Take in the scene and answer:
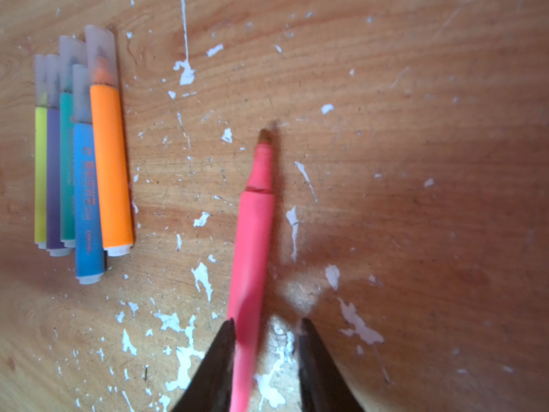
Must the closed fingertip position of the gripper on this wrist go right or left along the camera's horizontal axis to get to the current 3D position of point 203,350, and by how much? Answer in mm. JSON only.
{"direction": "left", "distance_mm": 35}

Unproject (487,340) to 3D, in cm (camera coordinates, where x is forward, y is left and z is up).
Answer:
(8.1, -7.1, -4.2)

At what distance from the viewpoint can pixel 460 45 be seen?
0.080 metres

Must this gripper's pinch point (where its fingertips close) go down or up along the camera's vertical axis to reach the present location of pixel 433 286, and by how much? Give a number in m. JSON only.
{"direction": "up", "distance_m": 0.021}

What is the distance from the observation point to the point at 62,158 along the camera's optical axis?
0.152m

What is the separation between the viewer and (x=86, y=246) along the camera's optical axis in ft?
0.482

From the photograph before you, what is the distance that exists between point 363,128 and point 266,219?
5.2 centimetres

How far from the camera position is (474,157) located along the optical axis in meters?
0.080

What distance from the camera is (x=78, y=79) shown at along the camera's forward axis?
14.5 cm

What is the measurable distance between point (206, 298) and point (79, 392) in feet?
0.499

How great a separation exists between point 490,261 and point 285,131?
0.087m

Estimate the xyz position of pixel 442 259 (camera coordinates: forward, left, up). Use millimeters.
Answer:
(84, -59, -18)

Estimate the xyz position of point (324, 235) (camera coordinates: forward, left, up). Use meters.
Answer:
(0.100, -0.021, -0.012)

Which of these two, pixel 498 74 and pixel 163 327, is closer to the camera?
pixel 498 74

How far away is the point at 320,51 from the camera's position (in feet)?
0.321

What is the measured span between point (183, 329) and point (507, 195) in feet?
0.510

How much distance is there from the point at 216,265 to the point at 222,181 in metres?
0.042

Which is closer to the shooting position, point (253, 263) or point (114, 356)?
point (253, 263)

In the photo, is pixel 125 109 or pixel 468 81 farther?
pixel 125 109

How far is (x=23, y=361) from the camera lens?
211mm

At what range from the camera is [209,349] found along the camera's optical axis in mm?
76

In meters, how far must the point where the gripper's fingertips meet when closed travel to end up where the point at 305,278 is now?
0.027

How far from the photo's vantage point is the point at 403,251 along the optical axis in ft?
0.292

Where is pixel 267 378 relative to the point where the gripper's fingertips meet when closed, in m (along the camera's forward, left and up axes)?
(0.017, -0.001, -0.030)

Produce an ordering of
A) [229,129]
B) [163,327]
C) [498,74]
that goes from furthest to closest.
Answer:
[163,327]
[229,129]
[498,74]

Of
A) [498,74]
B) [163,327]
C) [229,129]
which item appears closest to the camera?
[498,74]

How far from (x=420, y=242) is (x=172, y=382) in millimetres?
151
